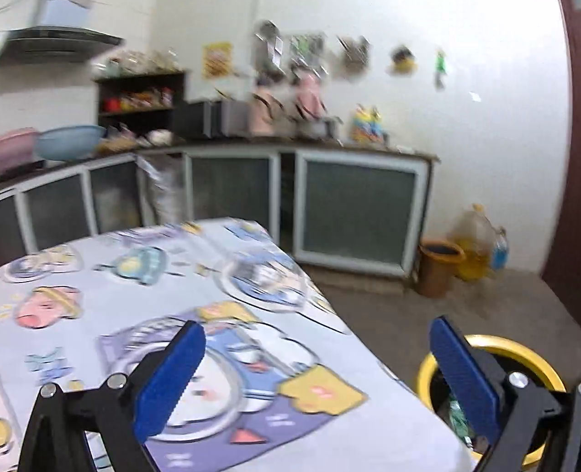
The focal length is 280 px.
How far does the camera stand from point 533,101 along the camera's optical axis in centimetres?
120.0

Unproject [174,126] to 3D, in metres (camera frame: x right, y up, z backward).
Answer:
(-0.841, 0.779, -1.774)

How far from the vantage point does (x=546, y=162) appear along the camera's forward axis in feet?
4.25

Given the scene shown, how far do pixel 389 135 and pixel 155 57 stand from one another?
85.26 inches

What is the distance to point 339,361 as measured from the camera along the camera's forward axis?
31.9 cm

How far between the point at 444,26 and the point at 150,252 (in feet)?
6.74

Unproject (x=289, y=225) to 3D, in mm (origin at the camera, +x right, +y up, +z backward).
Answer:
(-4, 56, -1526)

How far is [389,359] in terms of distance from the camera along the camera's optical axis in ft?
3.22

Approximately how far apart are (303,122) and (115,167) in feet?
4.05

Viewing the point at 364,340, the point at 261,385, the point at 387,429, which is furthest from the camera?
the point at 364,340

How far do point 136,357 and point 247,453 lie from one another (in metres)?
0.20

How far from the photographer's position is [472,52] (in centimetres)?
125.6

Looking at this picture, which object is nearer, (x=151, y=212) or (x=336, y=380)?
(x=336, y=380)

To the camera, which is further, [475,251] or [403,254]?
[475,251]

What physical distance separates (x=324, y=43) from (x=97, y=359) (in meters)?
2.01

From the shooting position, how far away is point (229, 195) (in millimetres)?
1580

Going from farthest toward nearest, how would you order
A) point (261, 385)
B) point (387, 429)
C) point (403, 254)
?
point (403, 254), point (261, 385), point (387, 429)

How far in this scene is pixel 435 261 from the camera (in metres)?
1.28

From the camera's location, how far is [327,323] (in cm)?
39.5

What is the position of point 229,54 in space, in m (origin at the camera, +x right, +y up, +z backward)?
(-0.504, 1.391, -1.799)

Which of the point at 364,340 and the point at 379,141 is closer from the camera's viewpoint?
the point at 364,340

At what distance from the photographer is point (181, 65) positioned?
1.95 meters

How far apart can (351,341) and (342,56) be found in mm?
1824
